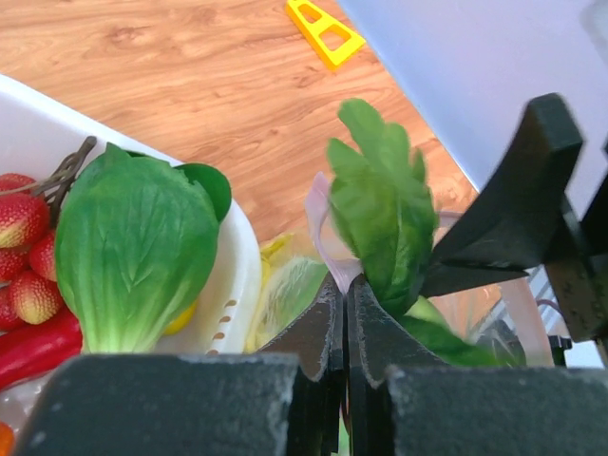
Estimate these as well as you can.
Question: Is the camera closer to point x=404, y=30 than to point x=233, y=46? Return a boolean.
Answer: False

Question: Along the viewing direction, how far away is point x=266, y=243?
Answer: 475 millimetres

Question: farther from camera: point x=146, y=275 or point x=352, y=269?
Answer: Point x=146, y=275

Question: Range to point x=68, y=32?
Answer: 494 millimetres

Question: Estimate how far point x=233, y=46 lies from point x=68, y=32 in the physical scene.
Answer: 189 millimetres

